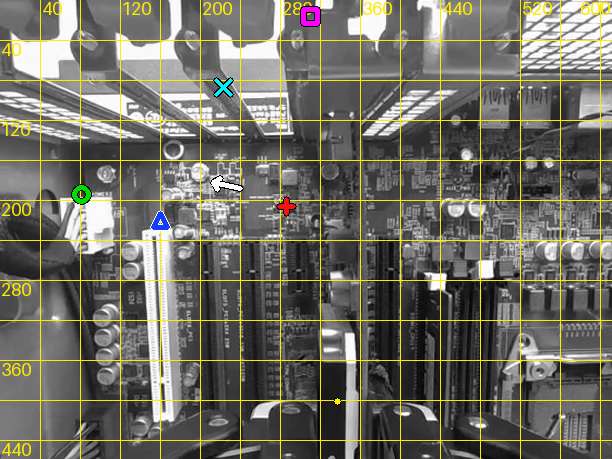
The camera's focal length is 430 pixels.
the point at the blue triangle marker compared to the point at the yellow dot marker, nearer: The point at the yellow dot marker
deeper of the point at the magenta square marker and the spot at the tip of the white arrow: The spot at the tip of the white arrow
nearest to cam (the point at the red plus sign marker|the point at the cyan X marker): The point at the cyan X marker
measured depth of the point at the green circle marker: 0.20 meters
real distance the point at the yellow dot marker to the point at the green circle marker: 0.15 meters
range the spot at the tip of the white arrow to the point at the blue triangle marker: 0.03 meters
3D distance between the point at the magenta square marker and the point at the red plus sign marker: 0.12 meters
